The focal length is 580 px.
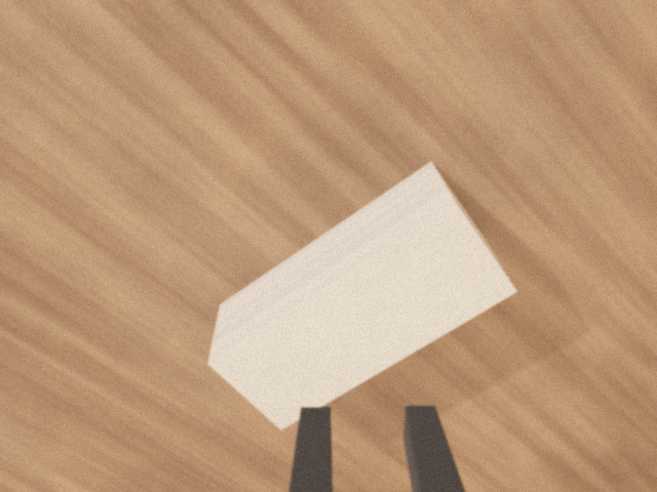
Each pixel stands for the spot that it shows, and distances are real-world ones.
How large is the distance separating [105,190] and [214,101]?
4.3 cm

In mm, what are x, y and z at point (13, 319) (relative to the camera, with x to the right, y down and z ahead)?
(-103, 24, 191)

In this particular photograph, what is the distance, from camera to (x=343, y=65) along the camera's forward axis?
0.515ft

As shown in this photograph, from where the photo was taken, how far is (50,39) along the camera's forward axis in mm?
150

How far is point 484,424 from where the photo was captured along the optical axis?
0.22 meters

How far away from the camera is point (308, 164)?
170 millimetres

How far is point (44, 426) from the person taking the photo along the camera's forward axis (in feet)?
0.70

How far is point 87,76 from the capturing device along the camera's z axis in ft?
0.51

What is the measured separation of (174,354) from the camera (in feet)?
0.66

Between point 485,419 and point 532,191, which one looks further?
point 485,419

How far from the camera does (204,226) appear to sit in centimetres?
17.8

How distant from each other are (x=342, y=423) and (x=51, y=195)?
0.424 feet

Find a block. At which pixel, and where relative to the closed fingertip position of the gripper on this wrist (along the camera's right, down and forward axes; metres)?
(357, 299), offset (-0.001, -0.025, 0.028)

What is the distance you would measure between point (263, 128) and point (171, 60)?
30mm

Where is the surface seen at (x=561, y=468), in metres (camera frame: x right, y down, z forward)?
(0.095, 0.091, 0.238)

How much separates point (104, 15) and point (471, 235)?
11.0cm

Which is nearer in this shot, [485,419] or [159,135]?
[159,135]

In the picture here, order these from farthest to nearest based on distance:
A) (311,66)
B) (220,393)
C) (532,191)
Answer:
(220,393), (532,191), (311,66)
